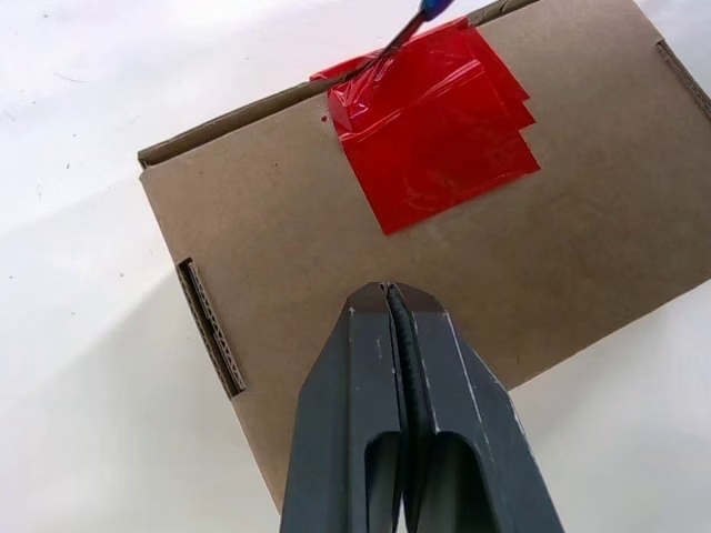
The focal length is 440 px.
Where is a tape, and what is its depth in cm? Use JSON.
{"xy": [434, 121], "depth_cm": 11.5}
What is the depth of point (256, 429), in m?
0.10
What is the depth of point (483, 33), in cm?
12.1
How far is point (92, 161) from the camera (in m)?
0.18
